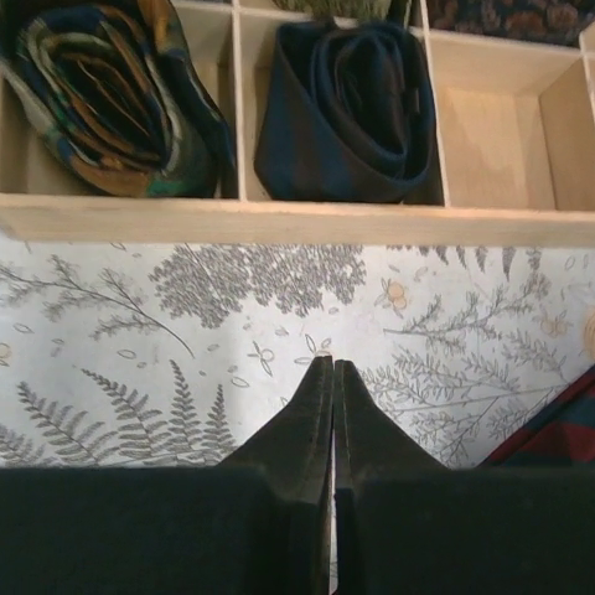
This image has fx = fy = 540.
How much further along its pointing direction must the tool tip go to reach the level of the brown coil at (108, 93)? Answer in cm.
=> Estimated 16.3 centimetres.
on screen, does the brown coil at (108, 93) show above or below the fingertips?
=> In the image, the brown coil at (108, 93) is above the fingertips.
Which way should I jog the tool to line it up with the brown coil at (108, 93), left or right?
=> Left, I think.
